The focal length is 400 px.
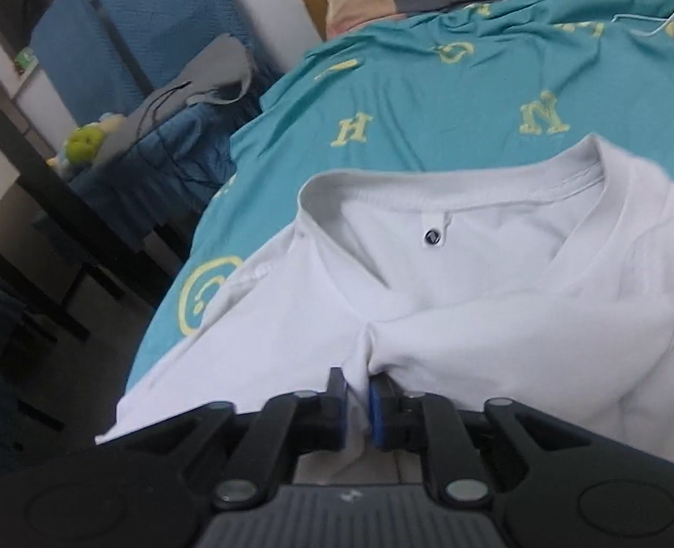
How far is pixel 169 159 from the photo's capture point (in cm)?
77.3

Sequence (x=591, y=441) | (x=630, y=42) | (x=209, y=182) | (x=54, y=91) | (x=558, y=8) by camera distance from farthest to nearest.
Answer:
(x=54, y=91) → (x=209, y=182) → (x=558, y=8) → (x=630, y=42) → (x=591, y=441)

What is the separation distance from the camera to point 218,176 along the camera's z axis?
0.815 meters

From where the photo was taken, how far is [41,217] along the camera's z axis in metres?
0.952

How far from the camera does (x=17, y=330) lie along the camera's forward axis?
1252 millimetres

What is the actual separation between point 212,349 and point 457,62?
39.5 centimetres

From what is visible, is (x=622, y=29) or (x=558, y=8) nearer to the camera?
(x=622, y=29)

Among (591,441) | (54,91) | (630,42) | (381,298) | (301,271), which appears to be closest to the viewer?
(591,441)

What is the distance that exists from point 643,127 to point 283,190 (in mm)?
329

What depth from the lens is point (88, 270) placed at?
1.164 meters

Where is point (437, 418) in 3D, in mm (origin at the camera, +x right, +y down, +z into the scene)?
(21, 31, 79)

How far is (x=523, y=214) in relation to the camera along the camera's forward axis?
21.0 centimetres

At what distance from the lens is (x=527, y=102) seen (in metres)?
0.295

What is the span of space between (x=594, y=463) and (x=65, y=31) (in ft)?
4.679

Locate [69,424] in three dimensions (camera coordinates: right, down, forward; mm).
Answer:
(-879, 482, 1002)

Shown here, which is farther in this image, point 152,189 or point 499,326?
point 152,189

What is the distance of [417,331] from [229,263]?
253mm

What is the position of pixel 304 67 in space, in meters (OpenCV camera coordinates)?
(-0.057, -0.343, 0.590)

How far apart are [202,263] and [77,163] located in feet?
2.641

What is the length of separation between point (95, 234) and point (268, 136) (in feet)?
1.286

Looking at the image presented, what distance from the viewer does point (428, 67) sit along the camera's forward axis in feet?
1.346

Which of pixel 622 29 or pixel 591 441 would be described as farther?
pixel 622 29

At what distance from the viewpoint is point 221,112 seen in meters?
0.729
